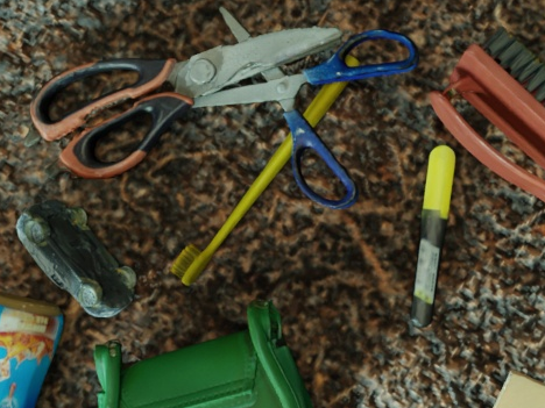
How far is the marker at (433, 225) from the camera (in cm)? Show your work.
Opposite edges: (444, 145), (420, 327)
Physical span parallel to the image plane ≈ 12.4 cm
Span in pixels = √((444 − 420)² + (327 − 145)²) = 184 px
Focal length ≈ 1070 px
Distance from the camera = focal length × physical span / span in pixels = 1070 × 12.4 / 184 = 72.1 cm
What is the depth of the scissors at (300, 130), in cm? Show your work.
Opposite edges: (222, 10), (350, 205)
Physical span parallel to the image plane ≈ 15.5 cm
Span in pixels = √((350 − 222)² + (205 − 10)²) = 233 px
Distance from the camera = focal length × physical span / span in pixels = 1070 × 15.5 / 233 = 71.2 cm
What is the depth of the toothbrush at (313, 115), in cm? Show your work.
Opposite edges: (335, 83), (178, 278)
Physical span parallel to the image plane ≈ 16.9 cm
Span in pixels = √((335 − 178)² + (278 − 83)²) = 250 px
Distance from the camera = focal length × physical span / span in pixels = 1070 × 16.9 / 250 = 72.3 cm
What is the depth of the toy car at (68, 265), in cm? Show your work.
Opposite edges: (32, 205), (120, 311)
Physical span parallel to the image plane ≈ 9.1 cm
Span in pixels = √((120 − 32)² + (311 − 205)²) = 138 px
Distance from the camera = focal length × physical span / span in pixels = 1070 × 9.1 / 138 = 70.6 cm
